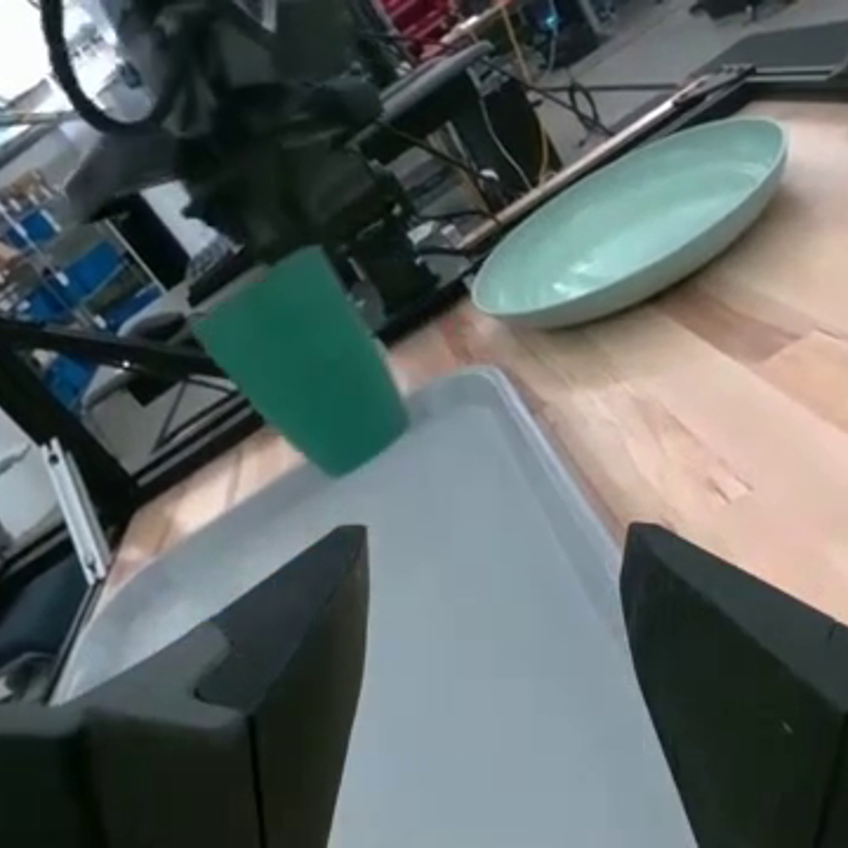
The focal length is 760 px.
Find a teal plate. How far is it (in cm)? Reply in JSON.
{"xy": [660, 210], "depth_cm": 62.3}
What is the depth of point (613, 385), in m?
0.457
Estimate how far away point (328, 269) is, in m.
0.436
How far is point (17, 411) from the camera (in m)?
0.736
